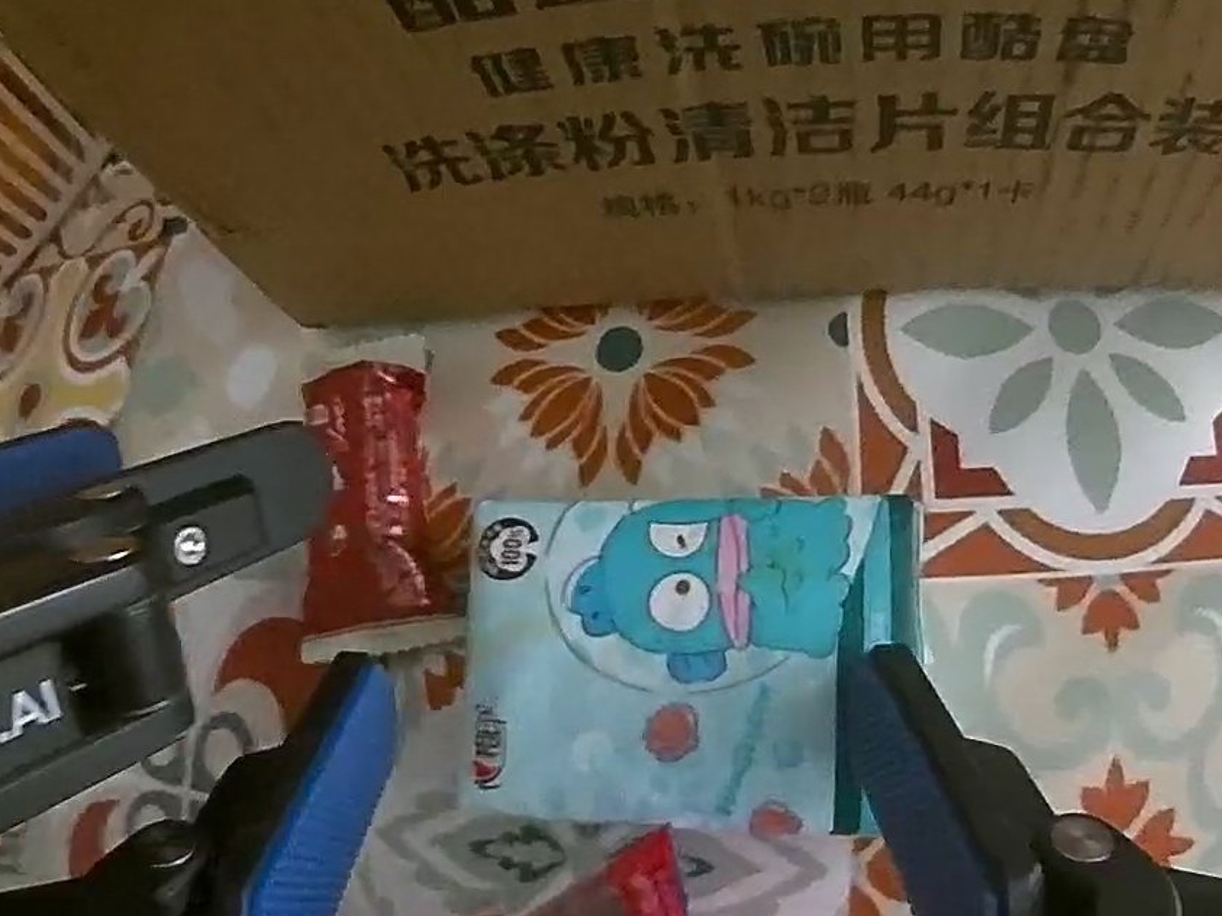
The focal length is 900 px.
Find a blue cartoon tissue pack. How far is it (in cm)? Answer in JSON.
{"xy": [648, 648], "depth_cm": 12.9}
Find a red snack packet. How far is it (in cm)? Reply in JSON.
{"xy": [374, 596], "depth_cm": 16.0}
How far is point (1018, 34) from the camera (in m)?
0.098
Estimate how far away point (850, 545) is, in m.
0.128
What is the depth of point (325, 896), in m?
0.086
